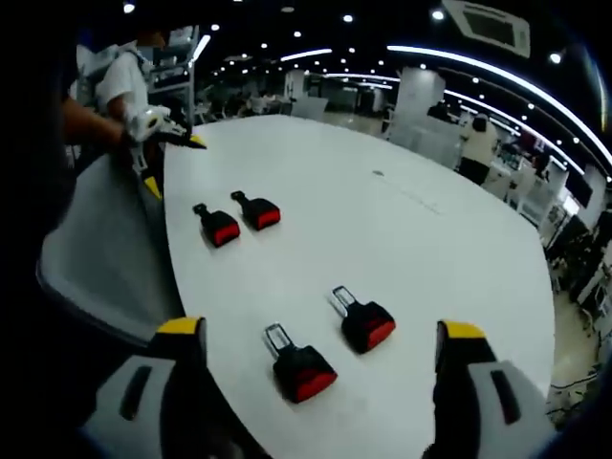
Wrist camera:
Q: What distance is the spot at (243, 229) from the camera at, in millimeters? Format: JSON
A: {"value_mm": 345}
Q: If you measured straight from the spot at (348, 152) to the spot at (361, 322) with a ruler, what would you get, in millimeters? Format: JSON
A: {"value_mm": 733}
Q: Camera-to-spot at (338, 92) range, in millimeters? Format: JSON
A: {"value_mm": 4618}
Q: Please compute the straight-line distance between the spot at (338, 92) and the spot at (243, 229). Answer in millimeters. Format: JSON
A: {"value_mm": 5909}
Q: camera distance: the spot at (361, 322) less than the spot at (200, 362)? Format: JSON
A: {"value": false}
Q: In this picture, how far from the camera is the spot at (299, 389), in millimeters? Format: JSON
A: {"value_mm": 144}
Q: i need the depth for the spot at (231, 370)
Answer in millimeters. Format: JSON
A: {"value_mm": 169}
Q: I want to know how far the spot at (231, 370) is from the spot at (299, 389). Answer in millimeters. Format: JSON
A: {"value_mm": 79}
